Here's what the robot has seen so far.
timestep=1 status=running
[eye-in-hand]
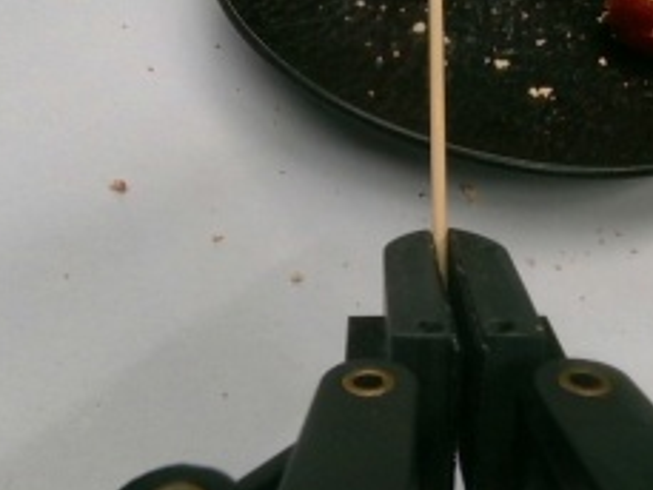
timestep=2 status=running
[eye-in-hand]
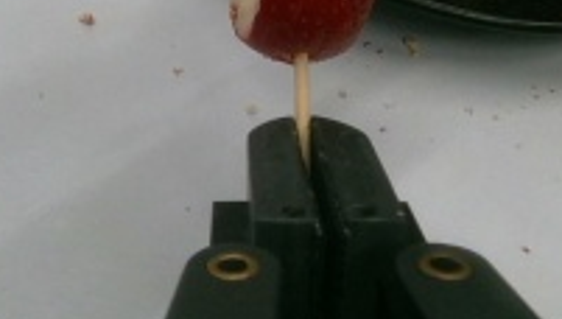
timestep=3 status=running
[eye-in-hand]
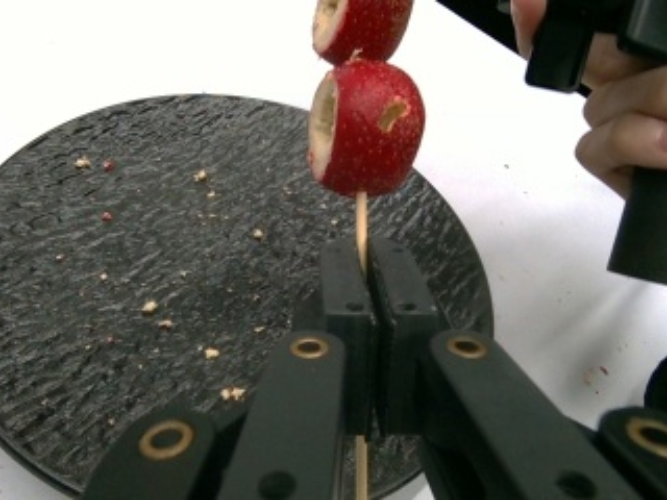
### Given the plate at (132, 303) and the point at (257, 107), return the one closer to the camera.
the plate at (132, 303)

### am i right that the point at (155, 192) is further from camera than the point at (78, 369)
yep

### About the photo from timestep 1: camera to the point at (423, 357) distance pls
7.6 centimeters

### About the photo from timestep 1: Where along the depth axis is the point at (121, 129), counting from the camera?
18.6 centimeters

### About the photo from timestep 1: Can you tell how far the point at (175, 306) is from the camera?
15.4 centimeters

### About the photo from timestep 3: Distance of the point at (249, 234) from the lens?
20.3 centimeters

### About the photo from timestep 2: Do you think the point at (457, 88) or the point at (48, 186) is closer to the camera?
the point at (48, 186)

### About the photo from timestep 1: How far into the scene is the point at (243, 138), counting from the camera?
18.5 centimeters

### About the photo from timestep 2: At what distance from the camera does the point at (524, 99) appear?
18.3 centimeters

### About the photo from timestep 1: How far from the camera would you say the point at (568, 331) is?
15.3 centimeters

